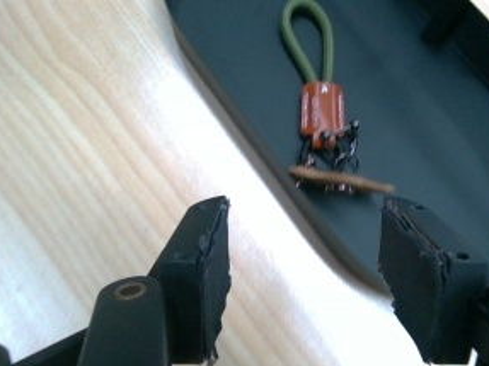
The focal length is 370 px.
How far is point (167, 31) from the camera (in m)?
0.236
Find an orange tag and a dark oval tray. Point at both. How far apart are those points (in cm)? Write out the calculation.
Orange tag: pixel (322, 97), depth ≈ 22.2 cm
Dark oval tray: pixel (471, 140), depth ≈ 22.9 cm
Difference across the image ≈ 9.6 cm
Depth difference = 22.9 - 22.2 = 0.7 cm
Distance = √(difference across the image² + depth difference²) = √(9.6² + 0.7²) = 9.6 cm
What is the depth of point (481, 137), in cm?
23.0
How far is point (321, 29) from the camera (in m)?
0.242
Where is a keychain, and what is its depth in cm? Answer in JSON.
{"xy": [331, 135], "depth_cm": 21.6}
